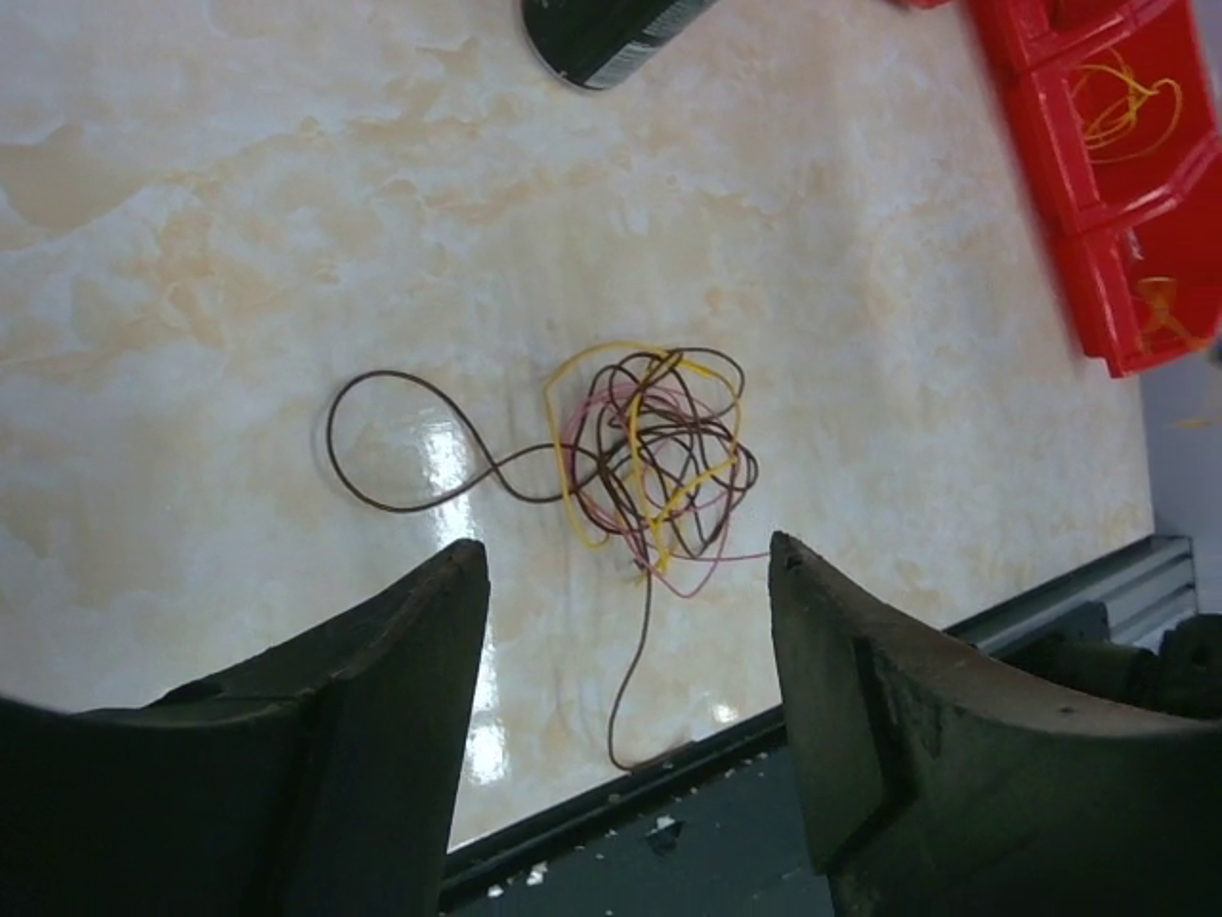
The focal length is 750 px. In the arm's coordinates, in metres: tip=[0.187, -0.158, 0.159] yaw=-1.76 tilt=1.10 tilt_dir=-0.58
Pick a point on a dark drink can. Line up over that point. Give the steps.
Dark drink can: pixel (596, 42)
Where the gripper would land: (383, 546)
Gap right in the image ≈ 0.064 m
Gap up in the image ≈ 0.194 m
Image right, in the arm's axes = (cos(yaw), sin(yaw)) = (cos(-1.76), sin(-1.76)) = (-0.188, -0.982)
Image up, in the arm's axes = (-sin(yaw), cos(yaw)) = (0.982, -0.188)
Move = gap right × image right + gap up × image up = 0.064 × (-0.188, -0.982) + 0.194 × (0.982, -0.188) = (0.178, -0.099) m
New position = tip + move = (0.187, -0.158) + (0.178, -0.099) = (0.365, -0.257) m
Length of the move = √(0.178² + (-0.099)²) = 0.204 m
Already lined up (within 0.02 m)? 0.204 ≥ 0.02, so no
